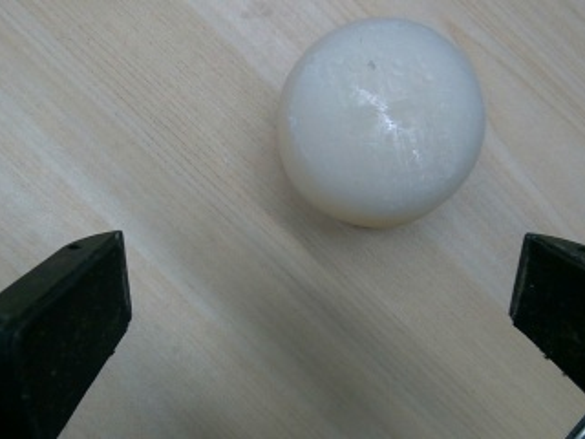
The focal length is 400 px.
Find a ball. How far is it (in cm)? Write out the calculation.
Pixel: (381, 117)
Endpoints: (278, 123), (485, 123)
Span in pixels = 485 − 278 = 207 px
Actual span ≈ 6.2 cm
Depth = focal length × actual span ÷ span in pixels = 400 × 6.2 ÷ 207 = 12.0 cm
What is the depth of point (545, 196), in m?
0.158
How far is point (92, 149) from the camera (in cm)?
15.0
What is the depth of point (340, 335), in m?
0.151
